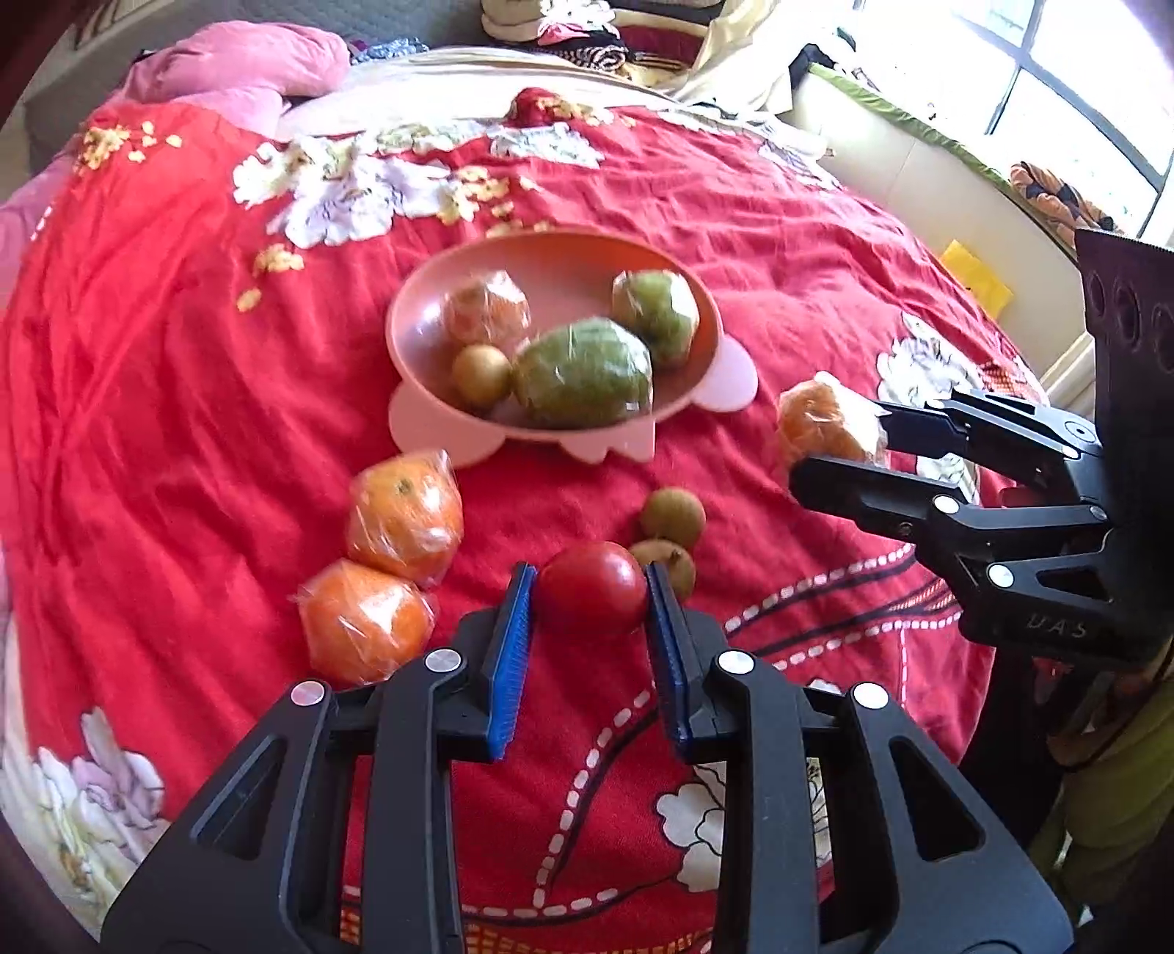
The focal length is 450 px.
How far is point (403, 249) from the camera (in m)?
0.231
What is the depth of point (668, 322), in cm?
18.8
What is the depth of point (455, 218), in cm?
24.7
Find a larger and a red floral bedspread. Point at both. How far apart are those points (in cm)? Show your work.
Larger: pixel (583, 373), depth ≈ 16.2 cm
Red floral bedspread: pixel (770, 242), depth ≈ 28.7 cm
Gap across the image ≈ 19.3 cm
Depth gap = 28.7 - 16.2 = 12.5 cm
Total distance = √(gap across the image² + depth gap²) = √(19.3² + 12.5²) = 23.0 cm
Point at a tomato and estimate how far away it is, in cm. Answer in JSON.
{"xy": [591, 596], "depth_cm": 10.6}
